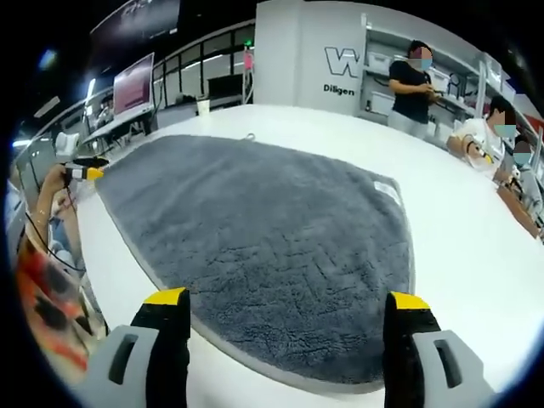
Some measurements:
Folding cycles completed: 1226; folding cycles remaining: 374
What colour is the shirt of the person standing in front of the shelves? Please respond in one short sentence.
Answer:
The shirt is black.
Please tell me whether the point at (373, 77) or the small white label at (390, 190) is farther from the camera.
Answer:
The point at (373, 77)
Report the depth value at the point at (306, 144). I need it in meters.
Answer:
0.402 m
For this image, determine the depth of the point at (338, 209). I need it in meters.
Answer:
0.215 m
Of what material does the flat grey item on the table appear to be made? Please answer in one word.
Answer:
Fabric
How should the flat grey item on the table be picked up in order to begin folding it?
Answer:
It should be pinched gently at its corners and lifted slowly.
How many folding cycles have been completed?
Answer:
1226 cycles
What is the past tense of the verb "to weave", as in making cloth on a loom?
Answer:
Wove
